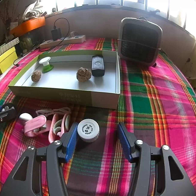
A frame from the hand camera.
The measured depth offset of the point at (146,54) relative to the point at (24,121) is nine centimetres.
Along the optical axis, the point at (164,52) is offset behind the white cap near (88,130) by twenty-seven centimetres.
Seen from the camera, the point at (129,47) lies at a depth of twenty-one centimetres.
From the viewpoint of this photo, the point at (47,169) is four centimetres away.
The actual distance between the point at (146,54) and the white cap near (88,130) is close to twenty-three centimetres.
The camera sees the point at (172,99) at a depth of sixteen centimetres.
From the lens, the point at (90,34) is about forty-seven centimetres away.
